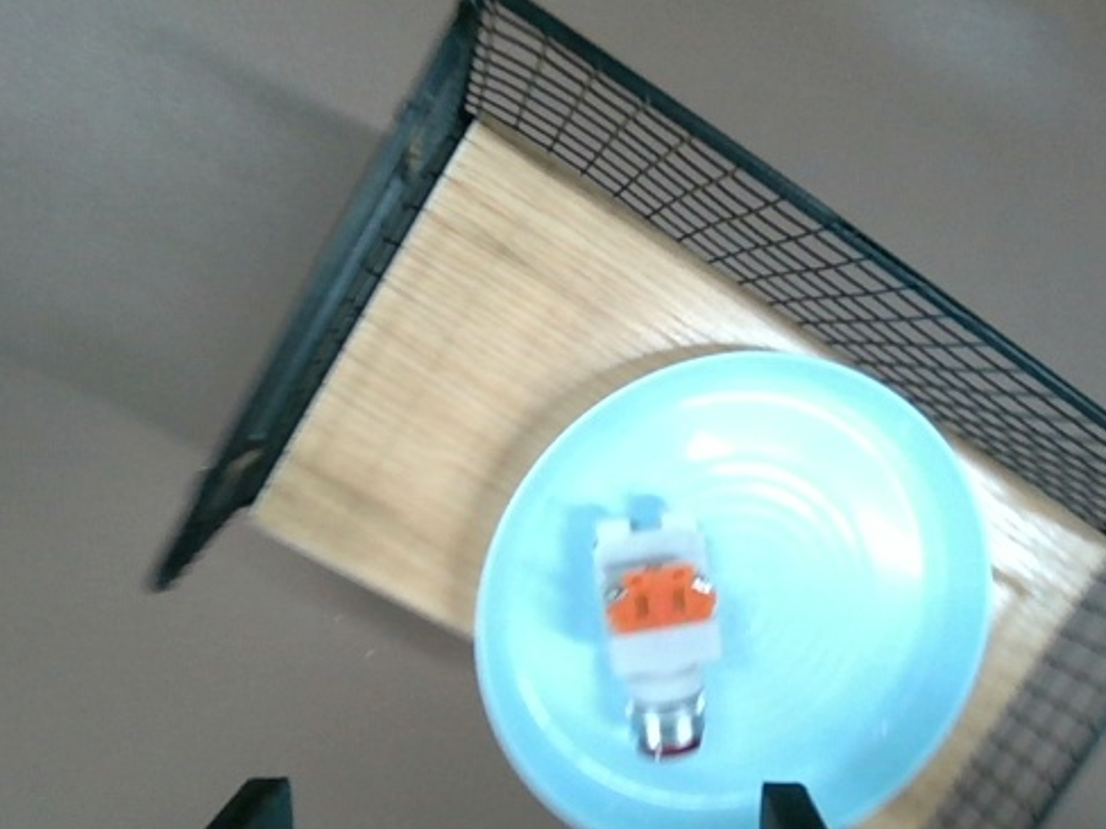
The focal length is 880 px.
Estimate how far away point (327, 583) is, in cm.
45.6
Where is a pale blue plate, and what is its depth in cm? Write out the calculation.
Location: (832, 506)
Edges: (484, 698), (980, 517)
Size in pixels = sqrt((980 - 484)^2 + (698 - 517)^2) = 528 px
Real size ≈ 18.3 cm
Distance from the camera = focal length * real size / size in pixels = 880 * 18.3 / 528 = 30.5 cm
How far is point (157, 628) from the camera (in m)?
0.45
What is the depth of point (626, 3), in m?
0.42
